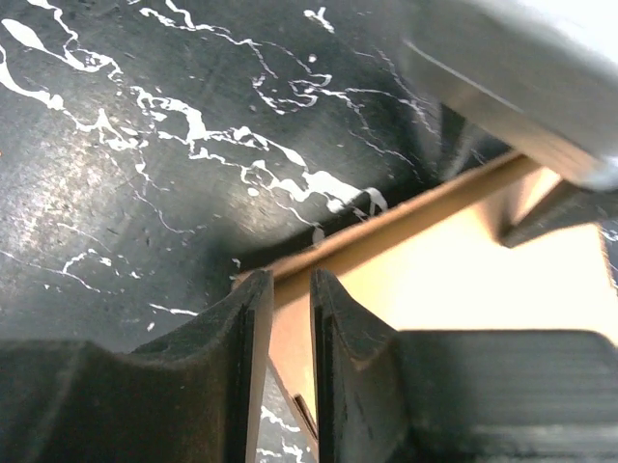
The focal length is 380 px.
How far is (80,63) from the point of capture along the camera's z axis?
157mm

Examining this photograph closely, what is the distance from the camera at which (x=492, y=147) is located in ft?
0.74

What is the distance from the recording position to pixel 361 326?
0.09m

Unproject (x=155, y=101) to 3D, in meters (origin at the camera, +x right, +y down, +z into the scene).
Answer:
(-0.068, -0.059, 0.168)

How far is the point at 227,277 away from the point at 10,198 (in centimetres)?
9.6

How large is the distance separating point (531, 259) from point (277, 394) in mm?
153

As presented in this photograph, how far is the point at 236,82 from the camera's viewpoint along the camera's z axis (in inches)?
6.97

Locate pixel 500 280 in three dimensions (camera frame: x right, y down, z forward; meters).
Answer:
(0.099, 0.024, 0.196)

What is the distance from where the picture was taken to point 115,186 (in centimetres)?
16.6

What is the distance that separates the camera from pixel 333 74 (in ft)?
0.63

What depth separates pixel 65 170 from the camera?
16.0 centimetres

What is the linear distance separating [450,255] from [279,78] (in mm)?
120

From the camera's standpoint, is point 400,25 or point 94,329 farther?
point 400,25

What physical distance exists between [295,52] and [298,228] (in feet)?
0.28

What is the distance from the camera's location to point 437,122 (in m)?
0.21

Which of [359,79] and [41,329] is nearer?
[41,329]

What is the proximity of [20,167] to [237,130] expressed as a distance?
91mm

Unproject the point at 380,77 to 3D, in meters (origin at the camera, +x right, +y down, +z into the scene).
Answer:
(0.037, -0.083, 0.199)

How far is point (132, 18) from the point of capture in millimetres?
161

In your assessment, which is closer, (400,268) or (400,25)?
(400,268)
